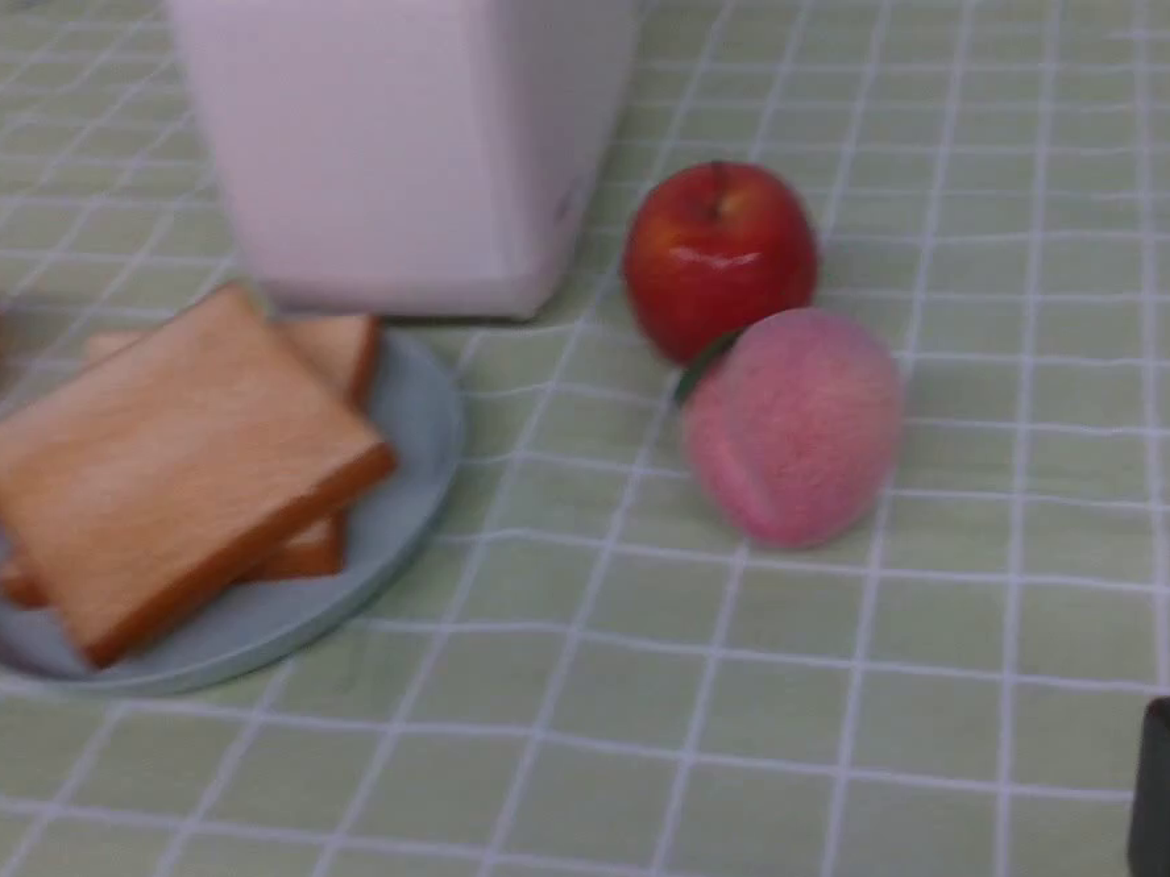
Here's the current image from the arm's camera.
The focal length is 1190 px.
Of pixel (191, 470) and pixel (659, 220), pixel (659, 220) is higher.
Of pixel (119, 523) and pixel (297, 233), pixel (119, 523) is lower.
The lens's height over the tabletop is 32.9 cm.
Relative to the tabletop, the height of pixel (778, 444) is 5.4 cm.
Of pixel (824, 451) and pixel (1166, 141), pixel (824, 451) is higher.
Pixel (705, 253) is 6.2 cm above the tabletop.
